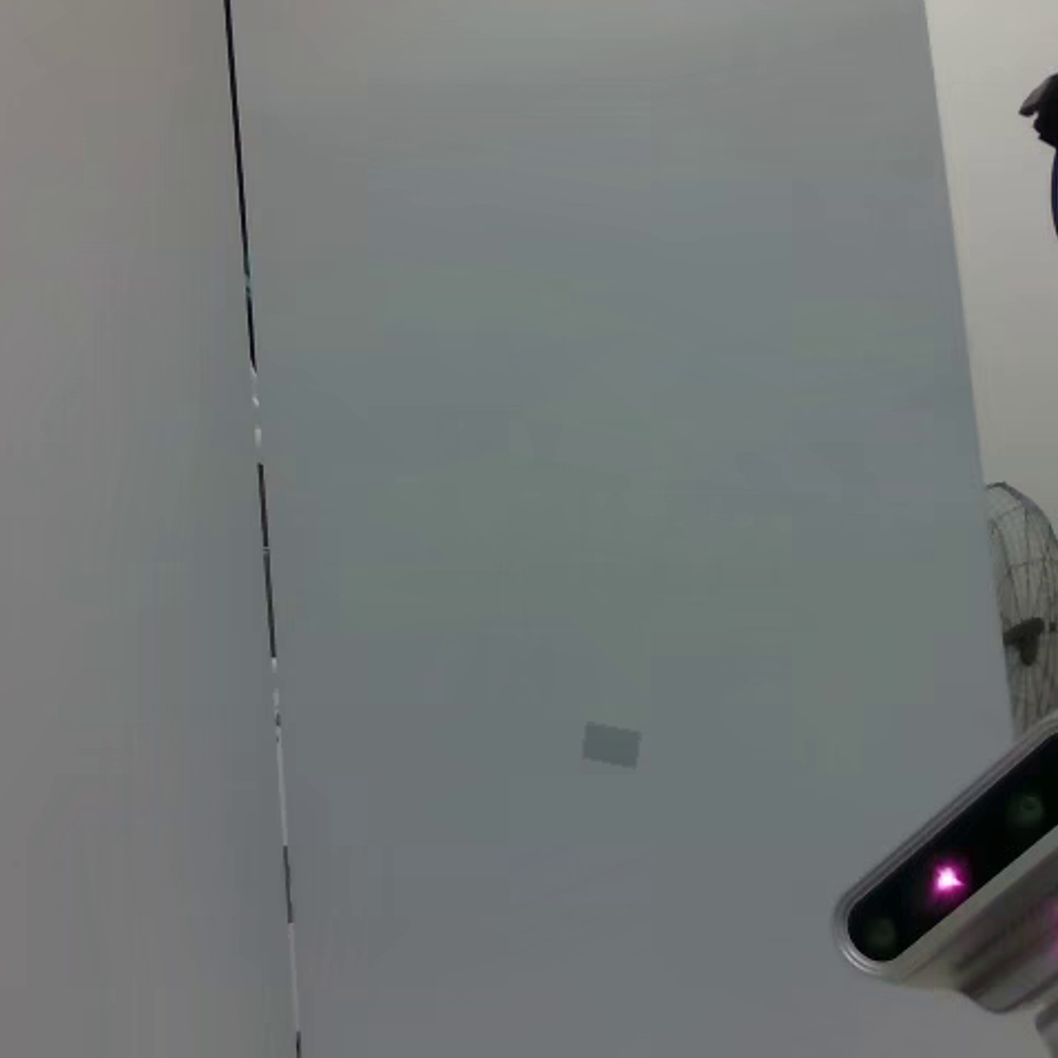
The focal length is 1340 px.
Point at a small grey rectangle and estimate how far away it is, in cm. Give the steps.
Location: (612, 747)
Endpoints: (585, 741), (638, 750)
Size in the image = sqrt((638 - 585)**2 + (750 - 741)**2) = 54 px
Actual size ~ 2.8 cm
Distance from the camera = focal length * actual size / size in the image = 1340 * 2.8 / 54 = 69.5 cm
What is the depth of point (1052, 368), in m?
2.397
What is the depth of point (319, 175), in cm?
82.9
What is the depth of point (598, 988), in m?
0.734
